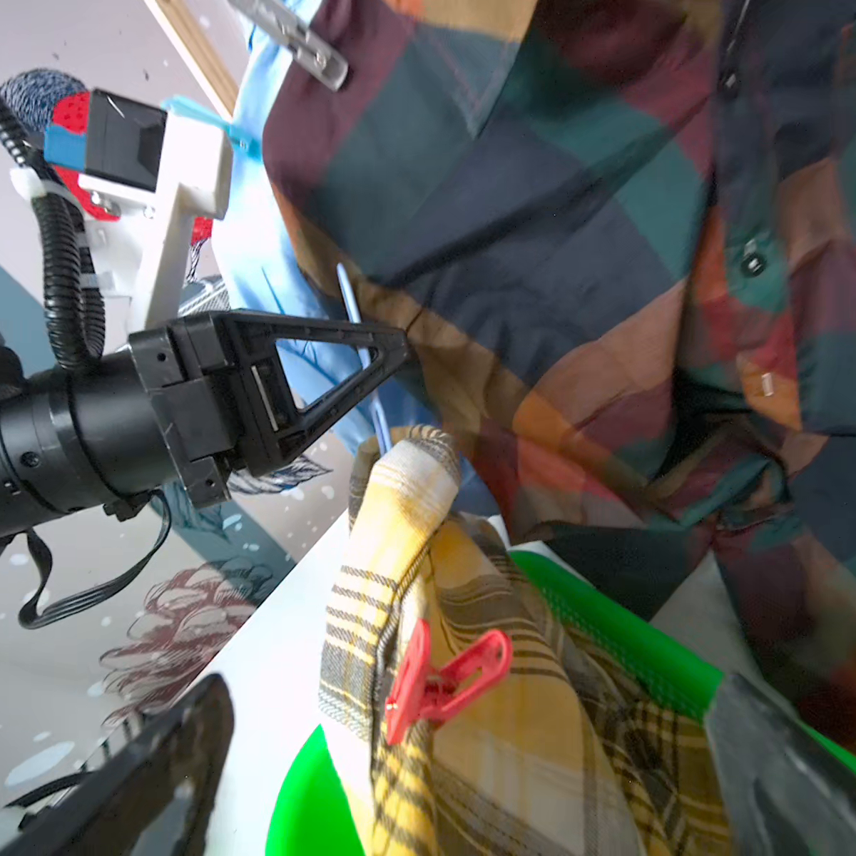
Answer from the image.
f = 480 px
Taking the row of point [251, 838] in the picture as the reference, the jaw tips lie above it.
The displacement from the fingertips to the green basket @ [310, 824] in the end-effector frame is 0.112 m left, 0.298 m down and 0.120 m forward.
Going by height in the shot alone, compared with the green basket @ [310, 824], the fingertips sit higher.
